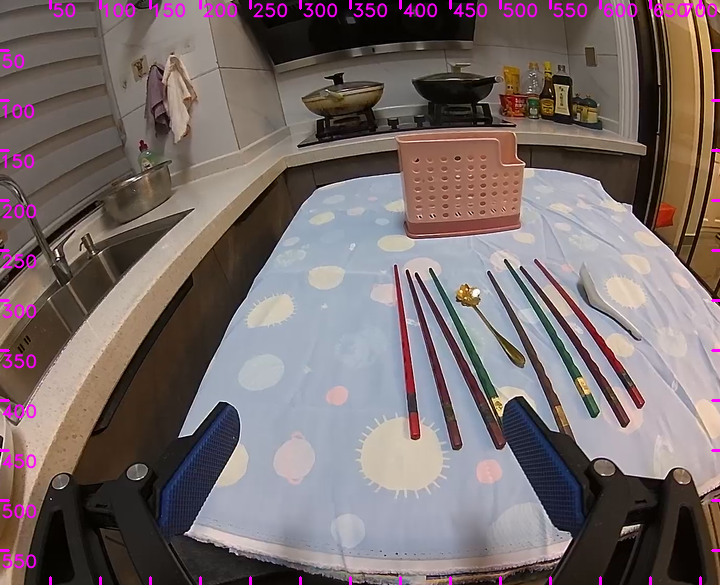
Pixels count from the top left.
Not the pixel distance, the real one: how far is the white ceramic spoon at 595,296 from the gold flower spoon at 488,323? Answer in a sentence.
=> They're about 14.3 cm apart.
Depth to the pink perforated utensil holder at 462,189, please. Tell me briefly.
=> Roughly 42.3 cm from the viewpoint.
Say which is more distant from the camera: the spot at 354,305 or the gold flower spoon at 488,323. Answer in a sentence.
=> The spot at 354,305 is further.
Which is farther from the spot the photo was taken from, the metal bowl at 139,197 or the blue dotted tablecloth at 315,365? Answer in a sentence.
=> The metal bowl sits farther back.
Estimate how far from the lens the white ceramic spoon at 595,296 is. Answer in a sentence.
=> I'd estimate 30.0 cm.
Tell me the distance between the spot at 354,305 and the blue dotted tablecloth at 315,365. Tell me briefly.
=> roughly 9.1 cm
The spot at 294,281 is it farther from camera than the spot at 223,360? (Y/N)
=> Y
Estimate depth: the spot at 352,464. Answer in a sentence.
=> I'd estimate 21.4 cm.
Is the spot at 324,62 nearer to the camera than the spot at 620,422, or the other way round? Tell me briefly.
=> The spot at 620,422, I think.
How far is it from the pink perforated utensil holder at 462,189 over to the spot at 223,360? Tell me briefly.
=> 37.8 cm or so.
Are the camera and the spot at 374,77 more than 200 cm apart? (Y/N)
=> N
